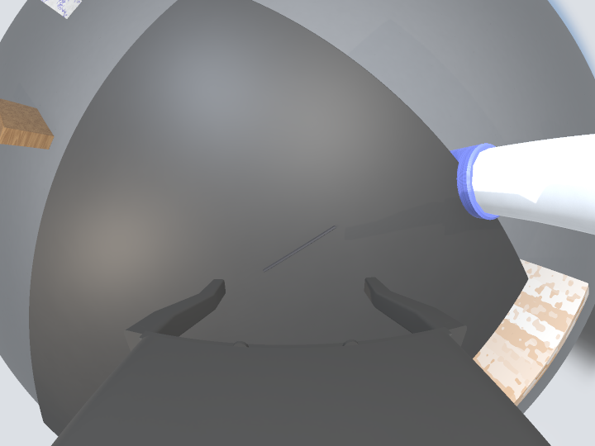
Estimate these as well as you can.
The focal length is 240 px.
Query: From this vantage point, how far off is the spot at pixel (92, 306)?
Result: I'd estimate 21.9 centimetres.
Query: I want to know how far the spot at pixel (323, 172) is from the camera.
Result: It's about 21.3 centimetres away.
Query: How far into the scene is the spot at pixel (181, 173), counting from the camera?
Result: 20.7 centimetres or so.
